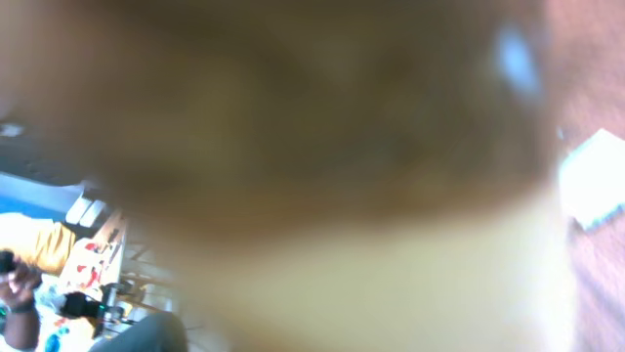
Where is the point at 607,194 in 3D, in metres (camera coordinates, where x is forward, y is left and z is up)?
(0.296, -0.282, -0.018)

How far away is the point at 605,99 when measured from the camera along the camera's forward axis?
0.357 meters

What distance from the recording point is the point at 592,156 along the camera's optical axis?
34.0cm

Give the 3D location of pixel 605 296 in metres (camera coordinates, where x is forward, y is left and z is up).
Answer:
(0.285, -0.268, -0.110)

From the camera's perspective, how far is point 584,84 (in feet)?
1.250

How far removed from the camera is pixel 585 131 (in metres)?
0.358

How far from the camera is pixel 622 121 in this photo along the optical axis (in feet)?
1.107

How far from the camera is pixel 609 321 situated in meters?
0.279

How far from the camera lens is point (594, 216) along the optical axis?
29.8 cm

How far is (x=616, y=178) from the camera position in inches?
11.66

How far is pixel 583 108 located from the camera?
37.1 centimetres

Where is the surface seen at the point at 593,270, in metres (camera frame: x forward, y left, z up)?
(0.296, -0.267, -0.090)
